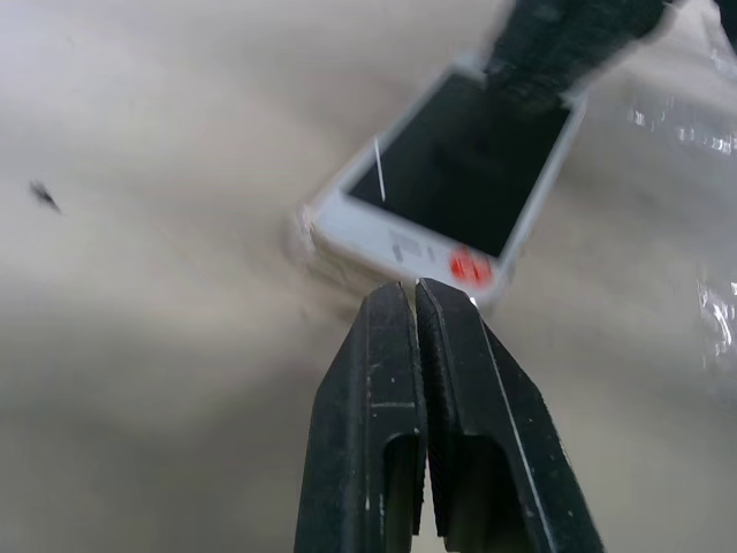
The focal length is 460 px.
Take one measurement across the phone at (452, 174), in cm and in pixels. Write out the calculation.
Physical span: about 5.7 cm
Edges: (376, 139), (536, 214)
Apparent span = sqrt((536 - 376)^2 + (214 - 139)^2) = 177 px
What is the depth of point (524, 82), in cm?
12.6
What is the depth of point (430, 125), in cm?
15.9
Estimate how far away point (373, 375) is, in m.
0.064
